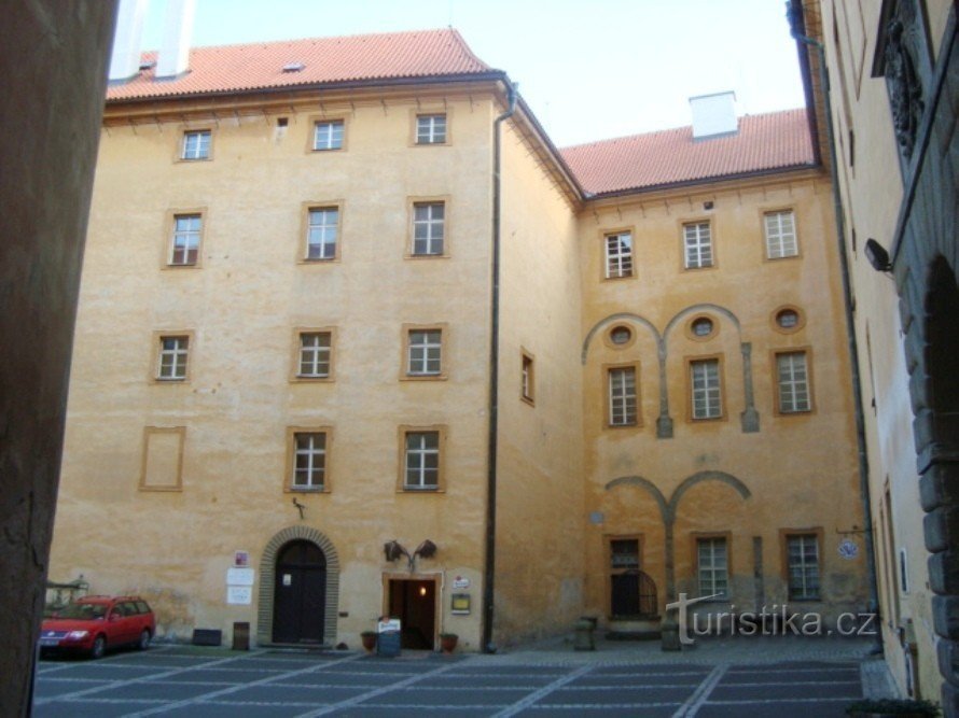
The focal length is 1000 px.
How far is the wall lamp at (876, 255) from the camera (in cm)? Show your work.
Opposite edges: (870, 237), (884, 272)
True span ≈ 33.4 cm
Span in the image = √((884 − 870)² + (272 − 237)²) = 38 px
Distance = focal length × true span ÷ span in the image = 1000 × 33.4 ÷ 38 = 878.9 cm
